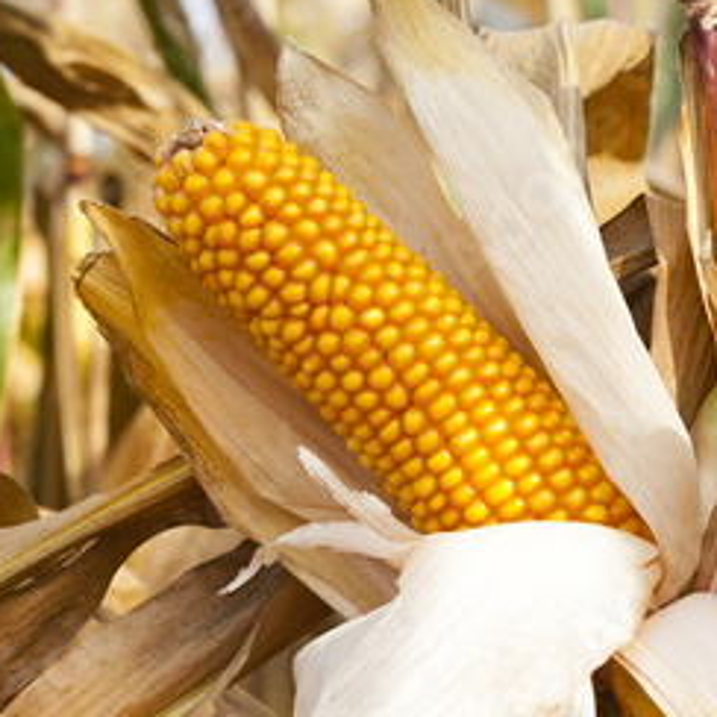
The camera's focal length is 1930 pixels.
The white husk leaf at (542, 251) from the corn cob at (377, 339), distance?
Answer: approx 4.4 cm
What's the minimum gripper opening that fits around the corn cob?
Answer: Somewhere near 4.1 cm.
